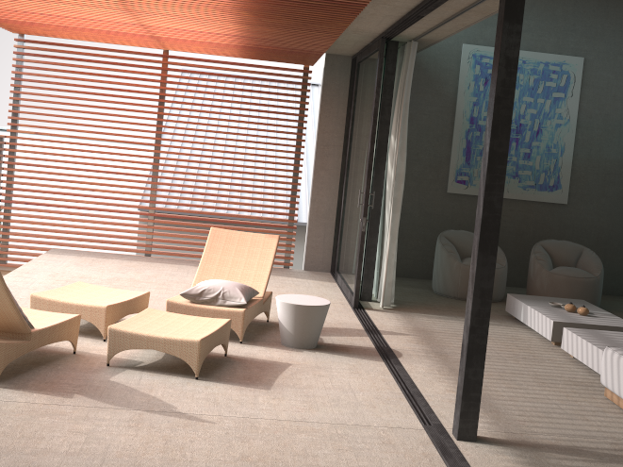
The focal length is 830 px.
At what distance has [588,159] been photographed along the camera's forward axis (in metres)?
11.6

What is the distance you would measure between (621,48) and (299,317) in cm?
707

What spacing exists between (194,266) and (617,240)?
5930 millimetres

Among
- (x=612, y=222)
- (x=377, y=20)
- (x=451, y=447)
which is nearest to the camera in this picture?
(x=451, y=447)

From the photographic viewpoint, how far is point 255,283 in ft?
25.5

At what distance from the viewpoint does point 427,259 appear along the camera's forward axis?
1158 cm

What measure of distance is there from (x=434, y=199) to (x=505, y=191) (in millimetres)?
998

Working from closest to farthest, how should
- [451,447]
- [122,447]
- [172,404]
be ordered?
[122,447] → [451,447] → [172,404]

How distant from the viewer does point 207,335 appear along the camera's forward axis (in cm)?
606

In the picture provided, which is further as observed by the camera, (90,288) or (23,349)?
(90,288)

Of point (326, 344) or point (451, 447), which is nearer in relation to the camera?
point (451, 447)

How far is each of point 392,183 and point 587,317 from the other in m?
2.46

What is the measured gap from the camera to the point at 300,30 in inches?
305

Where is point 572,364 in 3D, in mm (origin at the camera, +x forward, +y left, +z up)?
(7432, -2317, -1159)

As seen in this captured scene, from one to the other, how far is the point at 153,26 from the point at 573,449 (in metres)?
5.88

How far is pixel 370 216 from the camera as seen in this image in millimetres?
9396

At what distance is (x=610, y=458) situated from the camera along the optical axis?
5.10 m

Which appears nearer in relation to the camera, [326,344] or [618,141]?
[326,344]

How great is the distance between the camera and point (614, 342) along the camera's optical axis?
731cm

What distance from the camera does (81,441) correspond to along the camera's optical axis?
463cm

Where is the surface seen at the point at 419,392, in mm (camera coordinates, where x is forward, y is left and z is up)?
(6081, -784, -1147)

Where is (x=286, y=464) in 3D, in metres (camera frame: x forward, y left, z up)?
(4.58, 0.13, -1.24)

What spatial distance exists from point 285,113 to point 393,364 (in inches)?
208
